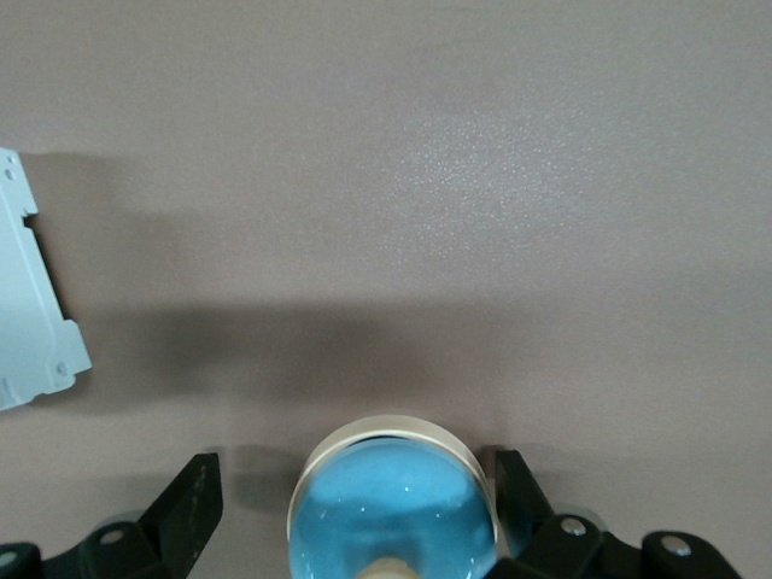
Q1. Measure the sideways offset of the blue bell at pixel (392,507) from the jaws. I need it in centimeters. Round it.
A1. 1 to the right

